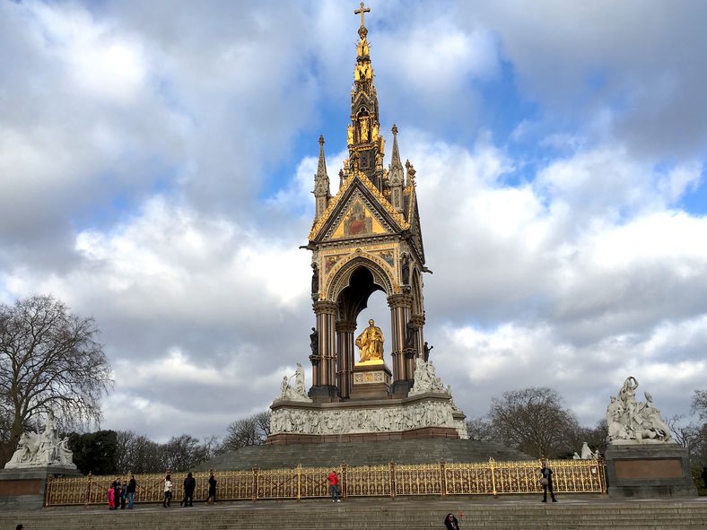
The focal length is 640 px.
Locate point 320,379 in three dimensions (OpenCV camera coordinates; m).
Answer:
(-1.49, 5.22, 28.91)

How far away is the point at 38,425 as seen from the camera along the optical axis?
92.3ft

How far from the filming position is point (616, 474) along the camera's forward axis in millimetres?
15992

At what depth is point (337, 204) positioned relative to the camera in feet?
102

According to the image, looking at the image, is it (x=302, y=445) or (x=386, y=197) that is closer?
(x=302, y=445)

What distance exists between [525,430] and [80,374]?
135 feet

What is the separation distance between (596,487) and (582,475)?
16.3 inches

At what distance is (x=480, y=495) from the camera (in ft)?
55.9

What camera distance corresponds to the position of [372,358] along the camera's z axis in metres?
30.2

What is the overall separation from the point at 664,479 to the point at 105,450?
3417 cm

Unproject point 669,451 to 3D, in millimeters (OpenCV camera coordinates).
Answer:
(7828, 4619, 15770)

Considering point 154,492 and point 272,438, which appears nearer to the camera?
point 154,492

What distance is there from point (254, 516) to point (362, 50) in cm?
2930

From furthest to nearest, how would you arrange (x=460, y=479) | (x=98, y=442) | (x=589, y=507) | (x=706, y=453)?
(x=706, y=453)
(x=98, y=442)
(x=460, y=479)
(x=589, y=507)

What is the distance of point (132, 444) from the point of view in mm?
65897

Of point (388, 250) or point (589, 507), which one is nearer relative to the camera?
point (589, 507)

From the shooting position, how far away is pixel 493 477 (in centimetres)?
1694

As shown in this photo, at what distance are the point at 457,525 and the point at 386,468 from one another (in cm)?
667

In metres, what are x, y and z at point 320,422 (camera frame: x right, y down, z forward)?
(-1.41, 6.78, 27.31)

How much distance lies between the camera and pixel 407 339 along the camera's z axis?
2859 centimetres

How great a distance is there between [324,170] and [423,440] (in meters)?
15.7

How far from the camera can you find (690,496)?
15378 mm

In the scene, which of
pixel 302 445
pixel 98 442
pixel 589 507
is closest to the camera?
pixel 589 507
